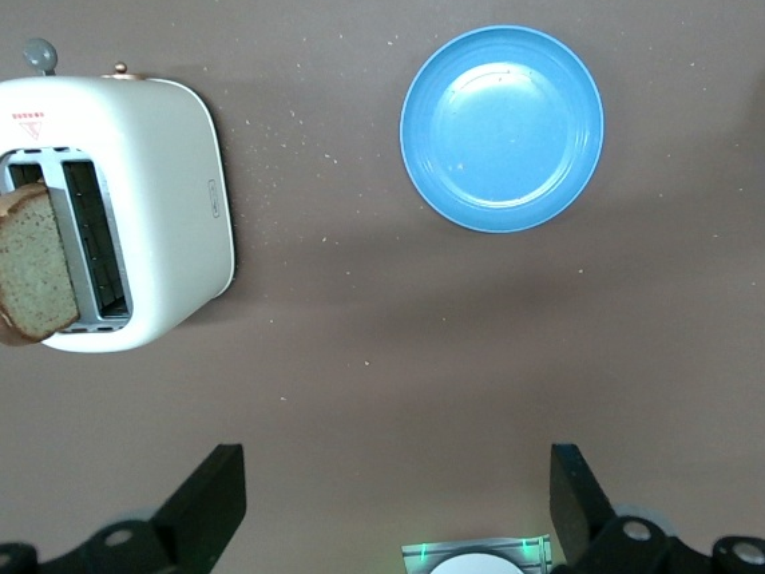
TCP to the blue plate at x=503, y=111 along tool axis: 0.370 m.
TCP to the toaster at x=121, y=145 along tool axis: 0.235 m.
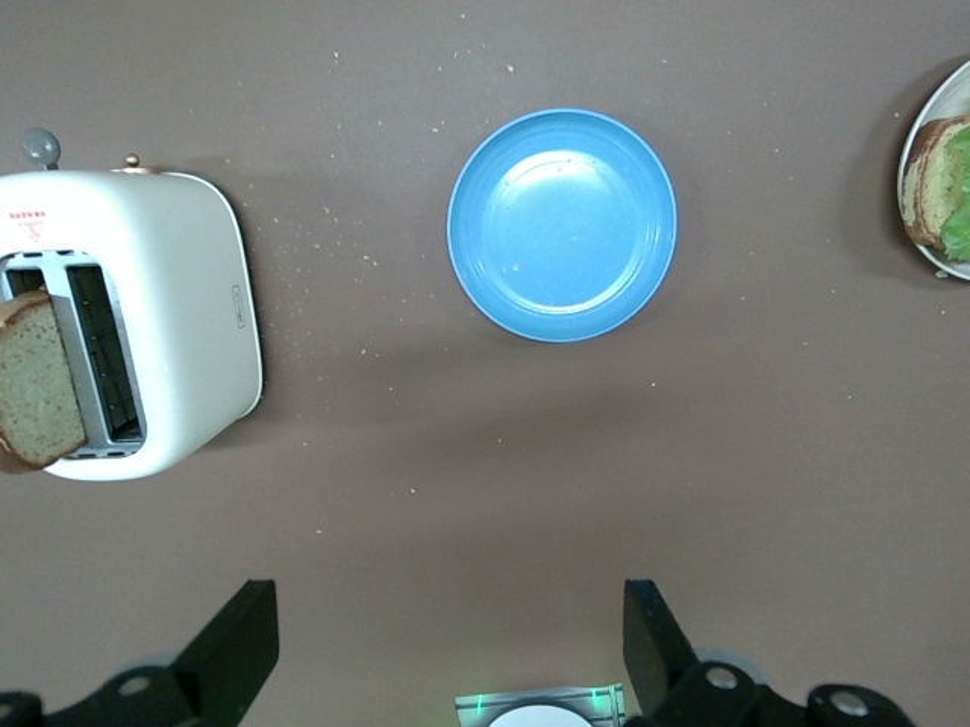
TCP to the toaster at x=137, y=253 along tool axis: 0.240 m.
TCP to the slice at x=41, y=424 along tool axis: 0.222 m.
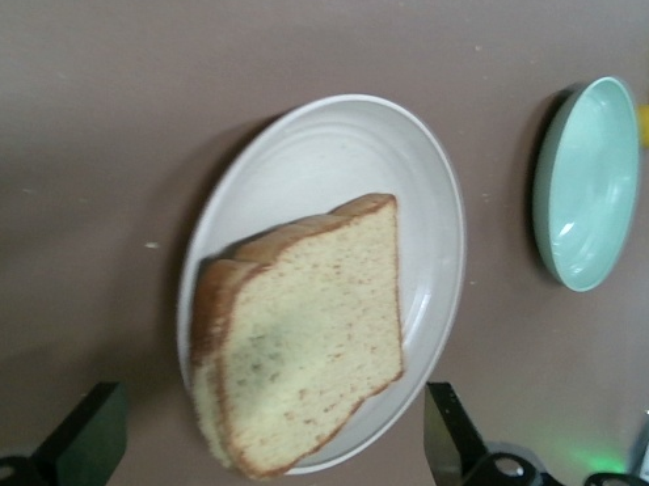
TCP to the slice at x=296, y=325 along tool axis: 0.074 m.
